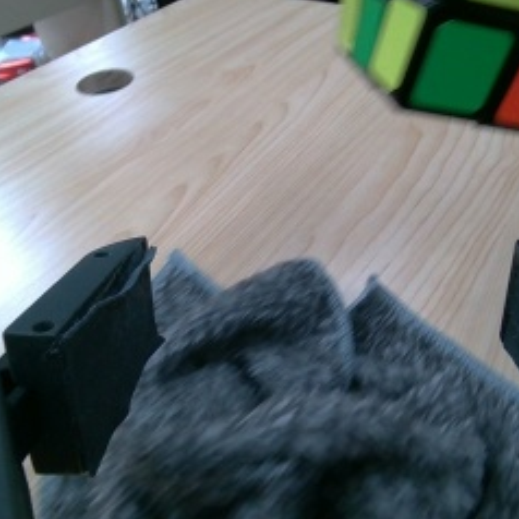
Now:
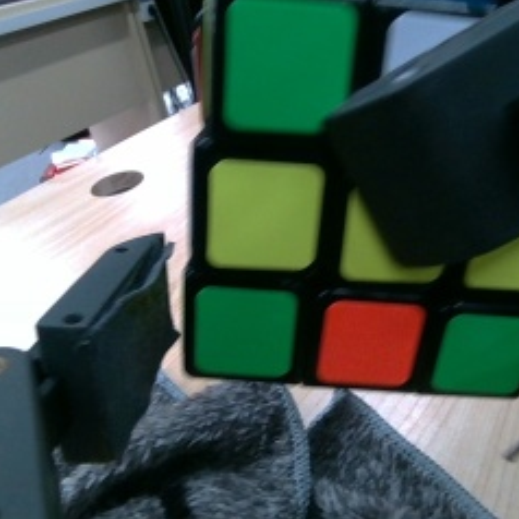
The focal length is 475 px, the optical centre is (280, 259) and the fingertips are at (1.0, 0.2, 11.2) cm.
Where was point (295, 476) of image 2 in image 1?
[341, 351]
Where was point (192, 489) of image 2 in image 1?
[254, 360]
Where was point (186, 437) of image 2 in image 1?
[250, 315]
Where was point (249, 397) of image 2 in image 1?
[300, 282]
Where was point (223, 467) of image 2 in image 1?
[280, 342]
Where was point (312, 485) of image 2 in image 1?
[355, 359]
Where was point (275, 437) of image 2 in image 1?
[322, 318]
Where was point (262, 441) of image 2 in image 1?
[312, 321]
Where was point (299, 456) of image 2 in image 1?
[343, 335]
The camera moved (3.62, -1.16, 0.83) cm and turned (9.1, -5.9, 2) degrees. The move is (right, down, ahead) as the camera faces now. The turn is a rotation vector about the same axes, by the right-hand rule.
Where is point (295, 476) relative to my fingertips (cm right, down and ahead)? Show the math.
Same point in image 1: (341, 351)
Lens distortion: small
Without the rotation = (341, 351) rotated by (-9.1, 5.9, -2) degrees = (400, 432)
Shift in x = 400 - 295 = 105 px
Pixels from centre = 400 - 280 = 120 px
Depth = (focal length * move right - pixels from centre * move ahead) / shift = (475 * 3.62 - 120 * 0.83) / 105 = (1719.5 - 99.6) / 105 = 1619.9 / 105 = 15.4 cm
Right of the camera = (x - centre x) * depth / focal length = (295 - 280) * 15.4 / 475 = 0.5 cm
Down from the camera = (y - centre y) * depth / focal length = (476 - 259) * 15.4 / 475 = 7.0 cm
Offset = (right, down, depth) - fingertips = (0.5, 7.0, 15.4) - (1.0, 0.2, 11.2) = (-0.5, 6.8, 4.2) cm
Between the fingers? no
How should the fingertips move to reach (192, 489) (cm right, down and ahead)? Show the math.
Same point in image 1: (254, 360)
Lens distortion: small
Without the rotation = (254, 360) rotated by (-9.1, 5.9, -2) degrees = (308, 442)
Shift in x = 308 - 192 = 116 px
Pixels from centre = 308 - 280 = 28 px
Depth = (focal length * move right - pixels from centre * move ahead) / shift = (475 * 3.62 - 28 * 0.83) / 116 = (1719.5 - 23.24) / 116 = 1696.26 / 116 = 14.6 cm
Right of the camera = (x - centre x) * depth / focal length = (192 - 280) * 14.6 / 475 = -2.7 cm
Down from the camera = (y - centre y) * depth / focal length = (489 - 259) * 14.6 / 475 = 7.1 cm
Offset = (right, down, depth) - fingertips = (-2.7, 7.1, 14.6) - (1.0, 0.2, 11.2) = (-3.7, 6.9, 3.4) cm
Between the fingers? no
